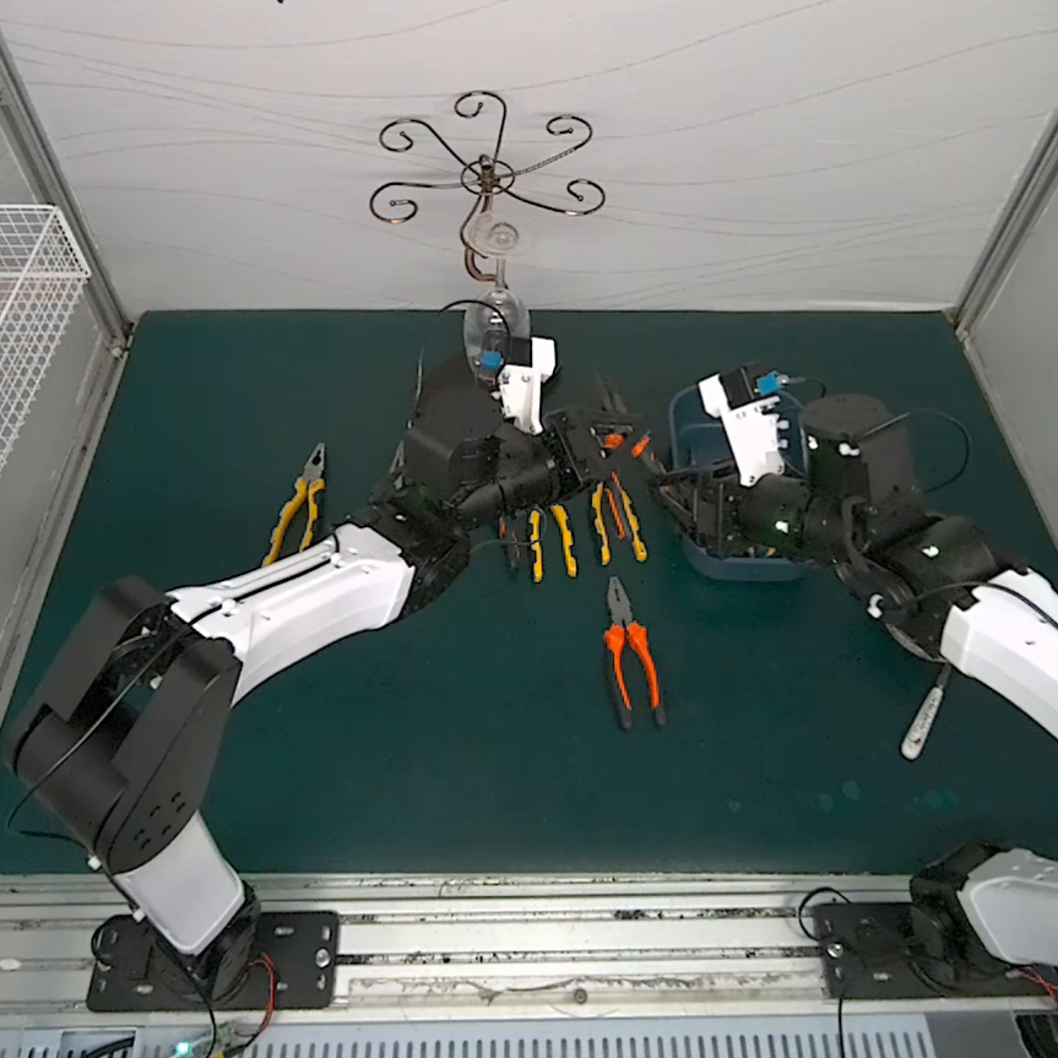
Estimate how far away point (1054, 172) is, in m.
1.07
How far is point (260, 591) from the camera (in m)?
0.53
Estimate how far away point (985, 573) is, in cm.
55.8
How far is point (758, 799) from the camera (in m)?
0.84
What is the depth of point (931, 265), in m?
1.22
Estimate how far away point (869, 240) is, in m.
1.19
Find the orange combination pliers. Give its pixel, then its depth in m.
(622, 629), 0.931 m
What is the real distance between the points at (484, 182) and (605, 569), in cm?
44.1
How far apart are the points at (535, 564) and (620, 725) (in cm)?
19.2
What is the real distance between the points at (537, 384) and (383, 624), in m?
0.24
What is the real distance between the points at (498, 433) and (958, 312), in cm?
90.6
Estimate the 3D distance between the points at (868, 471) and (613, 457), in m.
0.23
